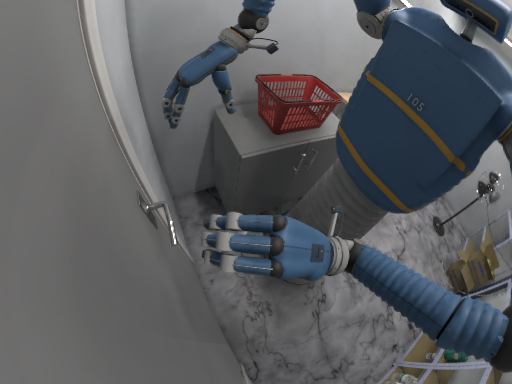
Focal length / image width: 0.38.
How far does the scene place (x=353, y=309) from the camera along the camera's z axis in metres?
1.264

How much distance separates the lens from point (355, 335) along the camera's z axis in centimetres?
113.7

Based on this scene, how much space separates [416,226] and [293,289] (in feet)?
5.911

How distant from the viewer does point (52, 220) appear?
88 millimetres

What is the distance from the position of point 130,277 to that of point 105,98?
0.298 metres

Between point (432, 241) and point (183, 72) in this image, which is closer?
point (183, 72)

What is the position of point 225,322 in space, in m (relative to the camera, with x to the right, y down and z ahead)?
(-0.210, 0.899, 1.129)

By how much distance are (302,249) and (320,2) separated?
121.5 cm

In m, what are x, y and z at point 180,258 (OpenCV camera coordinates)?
(-0.335, 0.295, 0.790)

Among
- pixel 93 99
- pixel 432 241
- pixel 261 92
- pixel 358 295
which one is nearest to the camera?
pixel 93 99

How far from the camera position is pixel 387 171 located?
0.482 m

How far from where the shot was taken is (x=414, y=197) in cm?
44.0

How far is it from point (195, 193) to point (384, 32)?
1.659 meters

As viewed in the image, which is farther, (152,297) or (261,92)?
(261,92)

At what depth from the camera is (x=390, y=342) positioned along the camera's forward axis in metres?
1.083

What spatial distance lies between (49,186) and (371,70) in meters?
0.699

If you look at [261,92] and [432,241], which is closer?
[261,92]

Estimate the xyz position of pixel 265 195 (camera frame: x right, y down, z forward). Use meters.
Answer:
(0.064, 0.024, 1.319)

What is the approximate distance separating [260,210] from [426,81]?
1337mm

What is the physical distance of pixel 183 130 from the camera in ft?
3.546

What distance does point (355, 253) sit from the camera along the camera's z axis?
38.1 centimetres

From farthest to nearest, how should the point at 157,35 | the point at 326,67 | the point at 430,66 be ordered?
the point at 326,67, the point at 157,35, the point at 430,66

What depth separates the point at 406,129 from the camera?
396 mm
